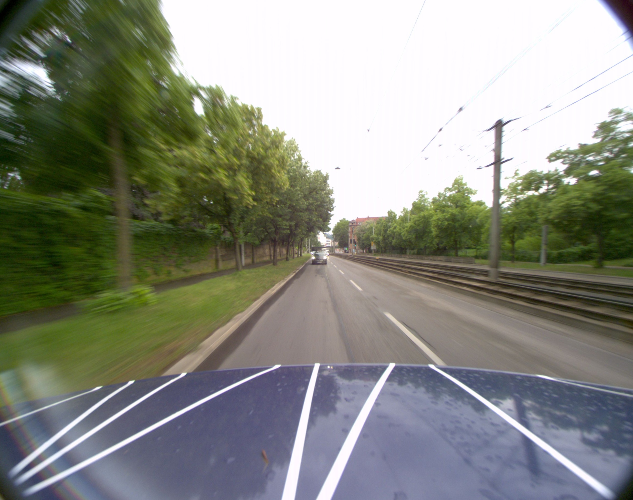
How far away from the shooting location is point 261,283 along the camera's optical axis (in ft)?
32.4

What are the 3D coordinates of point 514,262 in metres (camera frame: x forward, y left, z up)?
(23.93, -21.22, -1.06)

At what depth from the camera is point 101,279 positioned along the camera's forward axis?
694cm

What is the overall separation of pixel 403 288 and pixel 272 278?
6.30 m

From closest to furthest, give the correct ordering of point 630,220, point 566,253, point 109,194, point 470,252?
point 109,194 → point 630,220 → point 566,253 → point 470,252

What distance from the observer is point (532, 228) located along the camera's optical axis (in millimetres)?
23007

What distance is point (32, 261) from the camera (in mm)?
5626

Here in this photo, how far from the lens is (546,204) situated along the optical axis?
1834 cm

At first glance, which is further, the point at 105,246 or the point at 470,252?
the point at 470,252

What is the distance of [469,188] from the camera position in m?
31.7

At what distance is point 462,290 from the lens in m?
8.59

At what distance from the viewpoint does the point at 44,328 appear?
4658 mm

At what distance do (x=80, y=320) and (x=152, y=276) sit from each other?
18.3ft

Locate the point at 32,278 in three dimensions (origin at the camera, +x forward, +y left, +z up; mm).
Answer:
(5549, 7115, -643)

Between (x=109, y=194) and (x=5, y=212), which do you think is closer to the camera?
(x=109, y=194)

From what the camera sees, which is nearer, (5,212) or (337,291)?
(5,212)

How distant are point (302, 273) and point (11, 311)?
13.0 meters

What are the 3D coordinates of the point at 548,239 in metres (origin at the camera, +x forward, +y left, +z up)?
(25.38, -26.34, 1.43)

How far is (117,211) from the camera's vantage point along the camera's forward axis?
4709mm

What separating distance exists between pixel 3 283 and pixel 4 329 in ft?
3.67

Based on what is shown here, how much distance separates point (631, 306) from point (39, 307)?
1525 centimetres

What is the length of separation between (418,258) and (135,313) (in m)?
43.6

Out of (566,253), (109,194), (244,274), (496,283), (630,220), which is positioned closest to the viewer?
(109,194)
